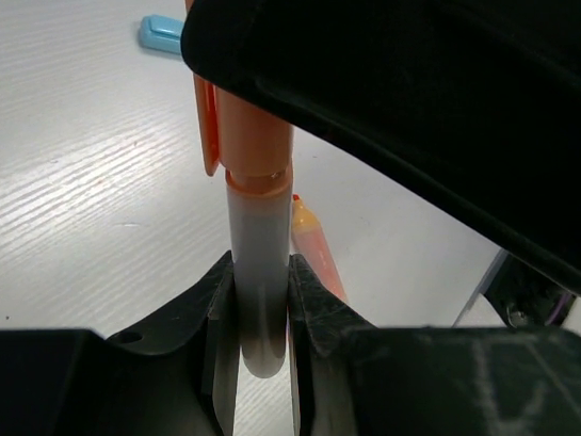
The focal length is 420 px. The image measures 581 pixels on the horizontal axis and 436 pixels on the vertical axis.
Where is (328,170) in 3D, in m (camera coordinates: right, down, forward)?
(0.033, -0.041, 0.360)

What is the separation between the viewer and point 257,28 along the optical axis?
58 mm

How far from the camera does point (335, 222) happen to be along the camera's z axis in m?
0.345

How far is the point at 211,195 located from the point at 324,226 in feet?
0.317

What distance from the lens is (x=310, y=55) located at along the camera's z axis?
0.060 metres

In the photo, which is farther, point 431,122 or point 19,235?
point 19,235

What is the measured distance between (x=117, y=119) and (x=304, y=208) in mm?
146

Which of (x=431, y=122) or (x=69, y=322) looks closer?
(x=431, y=122)

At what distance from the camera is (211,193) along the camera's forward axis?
11.57 inches

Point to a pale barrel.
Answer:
(255, 220)

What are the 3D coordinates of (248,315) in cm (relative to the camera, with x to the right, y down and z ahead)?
(-1.1, 2.6, 11.0)

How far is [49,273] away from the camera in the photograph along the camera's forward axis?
0.226 m

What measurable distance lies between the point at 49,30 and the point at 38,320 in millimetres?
188

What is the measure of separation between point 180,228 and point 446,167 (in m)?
0.230

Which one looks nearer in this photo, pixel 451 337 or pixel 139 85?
pixel 451 337

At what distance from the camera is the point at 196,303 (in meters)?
0.095

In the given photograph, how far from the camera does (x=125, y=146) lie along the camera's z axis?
271 millimetres

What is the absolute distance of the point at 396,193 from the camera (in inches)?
15.58

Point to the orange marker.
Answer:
(316, 257)
